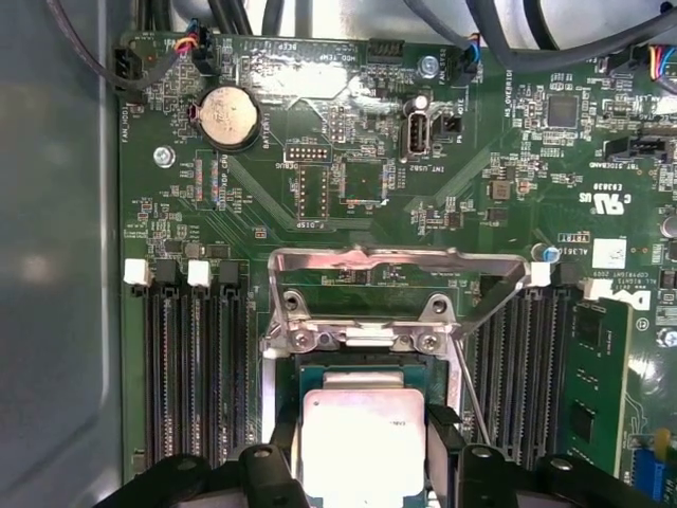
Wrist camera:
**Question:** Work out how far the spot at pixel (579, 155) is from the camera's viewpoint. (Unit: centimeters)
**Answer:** The depth is 15.9 centimeters.

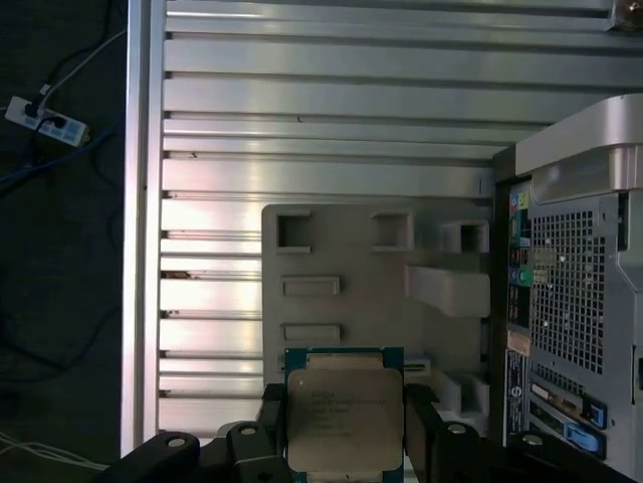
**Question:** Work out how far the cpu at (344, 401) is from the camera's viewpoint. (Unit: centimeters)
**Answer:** The depth is 14.7 centimeters.

